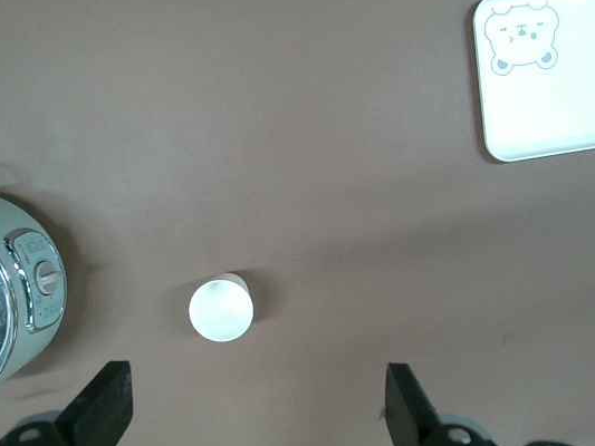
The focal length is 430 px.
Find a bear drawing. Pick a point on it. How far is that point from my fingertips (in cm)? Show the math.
Where the fingertips would meet: at (258, 386), depth ≈ 16.4 cm
Bear drawing: at (521, 34), depth ≈ 57.8 cm
Ahead = object depth - fingertip depth = 57.8 - 16.4 = 41.4 cm
Right of the fingertips ≈ 32.8 cm
Down from the fingertips ≈ -31.8 cm
Total distance = sqrt(ahead^2 + right^2 + down^2) = sqrt(41.4^2 + 32.8^2 + (-31.8)^2) = 61.7 cm
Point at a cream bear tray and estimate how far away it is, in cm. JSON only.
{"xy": [556, 46], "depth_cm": 58.2}
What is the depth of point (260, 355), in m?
0.616
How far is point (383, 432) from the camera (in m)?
0.637
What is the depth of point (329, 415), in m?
0.630
